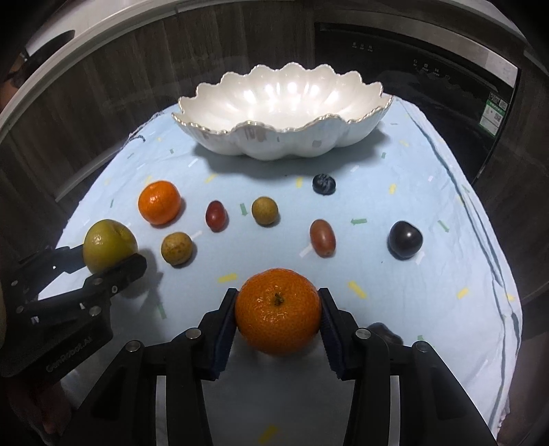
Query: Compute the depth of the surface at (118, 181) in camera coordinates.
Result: 244 millimeters.
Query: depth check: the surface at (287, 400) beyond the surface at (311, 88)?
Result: No.
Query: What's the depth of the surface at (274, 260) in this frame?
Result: 158 millimeters.
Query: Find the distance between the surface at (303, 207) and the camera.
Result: 186 millimeters.
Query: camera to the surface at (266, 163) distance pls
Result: 226 millimeters.
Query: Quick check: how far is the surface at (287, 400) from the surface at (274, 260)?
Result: 100 millimeters.
